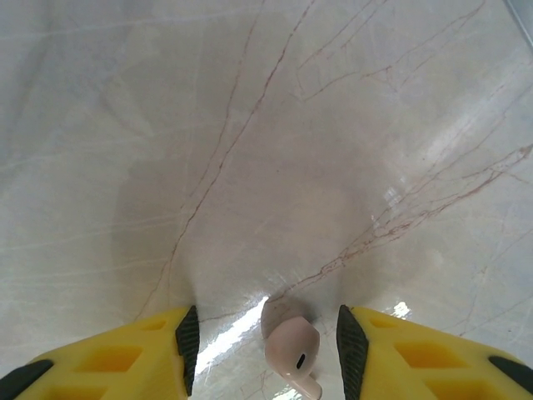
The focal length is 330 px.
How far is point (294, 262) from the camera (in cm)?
9.0
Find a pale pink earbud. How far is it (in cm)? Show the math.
Location: (293, 343)
Endpoints: (267, 360), (316, 357)
Apparent size = sqrt((316 - 267)**2 + (360 - 357)**2) = 49 px
Real size ~ 1.4 cm
Depth = focal length * real size / apparent size = 330 * 1.4 / 49 = 9.4 cm
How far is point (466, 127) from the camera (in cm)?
8.1
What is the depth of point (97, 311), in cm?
8.9
